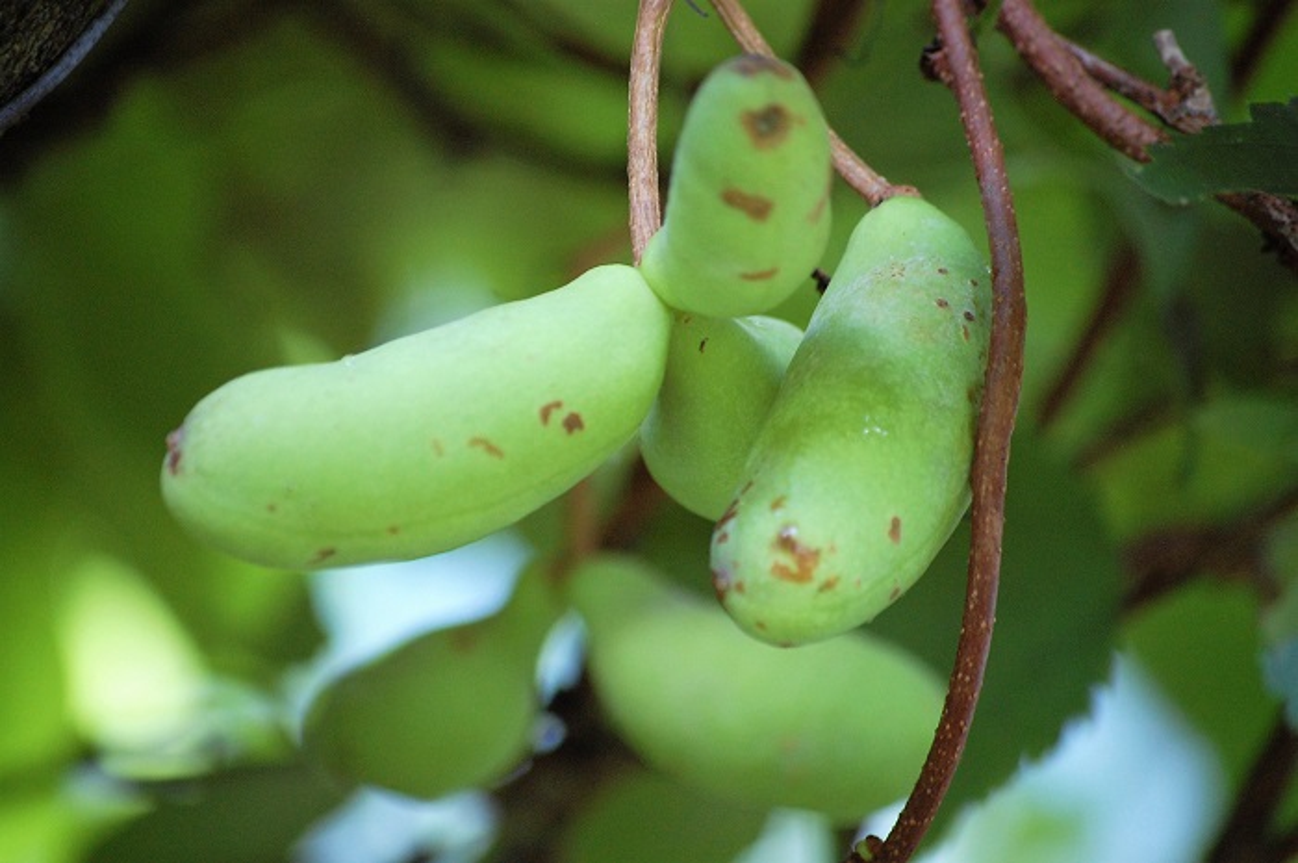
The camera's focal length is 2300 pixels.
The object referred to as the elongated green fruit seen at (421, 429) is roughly 8.8 cm long.
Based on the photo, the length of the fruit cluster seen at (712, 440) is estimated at 13.6 cm.
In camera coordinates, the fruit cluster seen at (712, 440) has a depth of 42.4 cm.
